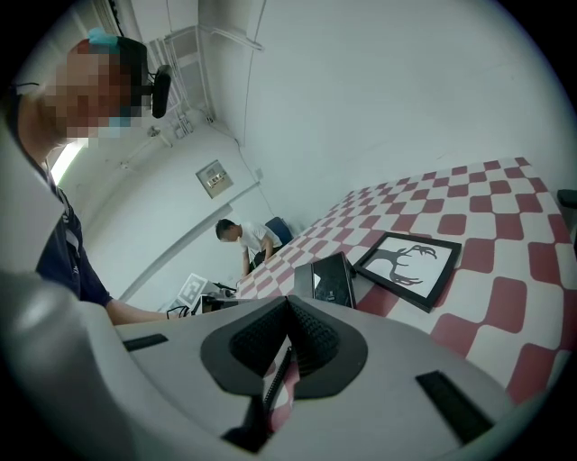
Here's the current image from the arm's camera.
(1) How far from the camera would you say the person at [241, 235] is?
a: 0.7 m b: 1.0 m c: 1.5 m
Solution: c
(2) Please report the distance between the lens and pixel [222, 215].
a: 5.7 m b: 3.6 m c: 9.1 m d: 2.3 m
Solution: d
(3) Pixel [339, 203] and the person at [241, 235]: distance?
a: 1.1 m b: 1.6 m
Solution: a
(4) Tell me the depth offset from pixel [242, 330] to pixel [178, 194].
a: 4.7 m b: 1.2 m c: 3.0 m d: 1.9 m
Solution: d
